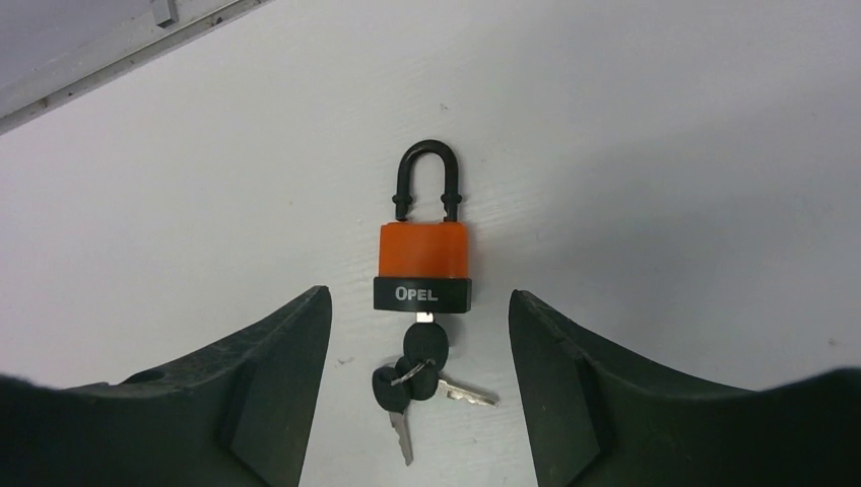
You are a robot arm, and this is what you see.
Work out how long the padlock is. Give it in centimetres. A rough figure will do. 8
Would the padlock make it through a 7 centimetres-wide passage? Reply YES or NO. YES.
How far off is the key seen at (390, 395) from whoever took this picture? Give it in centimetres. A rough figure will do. 23
